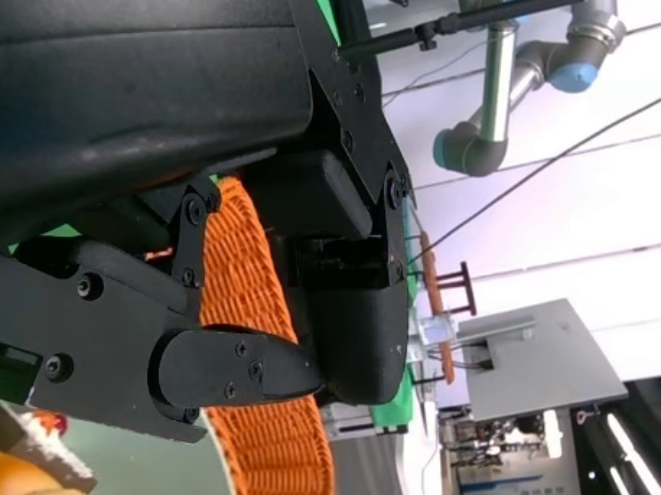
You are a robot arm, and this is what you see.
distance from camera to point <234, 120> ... 0.3 ft
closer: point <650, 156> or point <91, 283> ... point <91, 283>
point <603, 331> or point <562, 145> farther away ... point <603, 331>
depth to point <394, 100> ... 6.5 ft
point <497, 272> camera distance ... 7.1 ft
